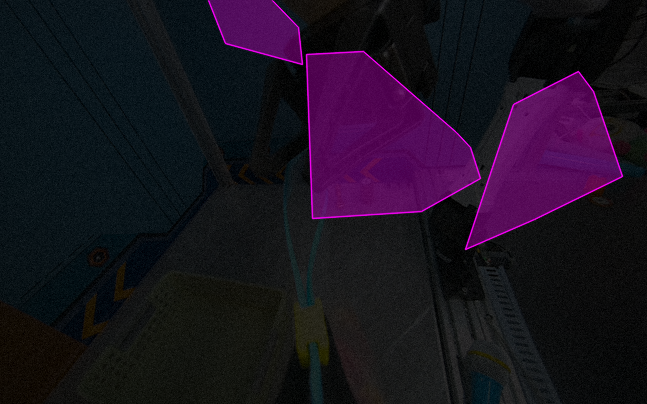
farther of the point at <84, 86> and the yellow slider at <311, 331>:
the point at <84, 86>
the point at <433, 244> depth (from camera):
53.2 centimetres
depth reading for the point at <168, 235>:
71.6 centimetres
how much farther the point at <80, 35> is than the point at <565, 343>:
14.0 centimetres
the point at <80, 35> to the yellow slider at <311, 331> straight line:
77.4 centimetres
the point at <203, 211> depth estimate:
78.4 centimetres
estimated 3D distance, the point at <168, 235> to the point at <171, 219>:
4.9 centimetres
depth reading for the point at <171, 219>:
72.9 centimetres
